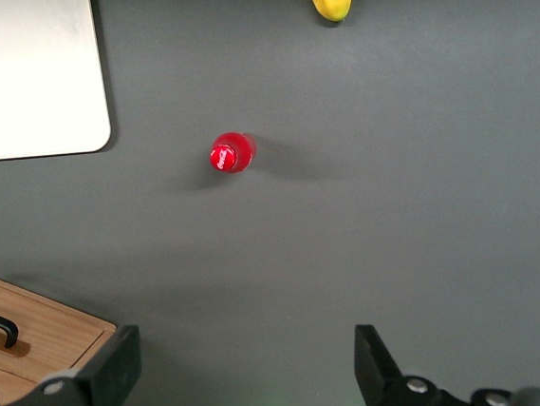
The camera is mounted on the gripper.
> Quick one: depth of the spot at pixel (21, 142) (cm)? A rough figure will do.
Estimated at 58 cm.
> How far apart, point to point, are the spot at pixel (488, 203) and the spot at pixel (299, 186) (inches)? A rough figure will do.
Approximately 12 in.
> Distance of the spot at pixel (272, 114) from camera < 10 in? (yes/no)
No.
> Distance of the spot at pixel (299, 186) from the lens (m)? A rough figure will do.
It's roughly 0.58 m from the lens.
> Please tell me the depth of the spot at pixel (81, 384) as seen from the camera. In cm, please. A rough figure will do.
Depth: 11 cm.
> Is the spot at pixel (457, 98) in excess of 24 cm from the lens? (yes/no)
Yes.
